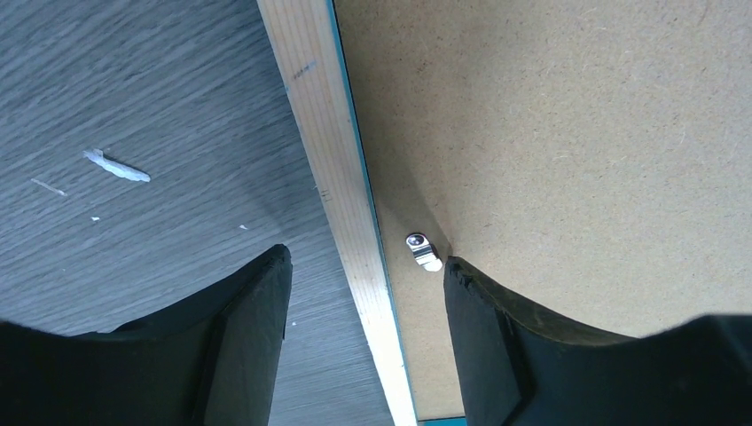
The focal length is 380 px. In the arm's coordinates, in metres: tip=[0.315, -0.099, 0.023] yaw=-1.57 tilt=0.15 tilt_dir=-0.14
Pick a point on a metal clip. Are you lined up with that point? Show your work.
Metal clip: at (421, 248)
Spot straight below the gripper: (367, 253)
Gap right in the image ≈ 0.023 m
Gap up in the image ≈ -0.004 m
Image right, in the arm's axes = (cos(yaw), sin(yaw)) = (cos(-1.57), sin(-1.57)) = (0.001, -1.000)
Image up, in the arm's axes = (-sin(yaw), cos(yaw)) = (1.000, 0.001)
Move = gap right × image right + gap up × image up = 0.023 × (0.001, -1.000) + (-0.004) × (1.000, 0.001) = (-0.004, -0.023) m
Goal = tip + move = (0.315, -0.099) + (-0.004, -0.023) = (0.311, -0.122) m
Distance to move = √((-0.004)² + (-0.023)²) = 0.023 m
Lined up (within 0.02 m)? 0.023 ≥ 0.02, so no
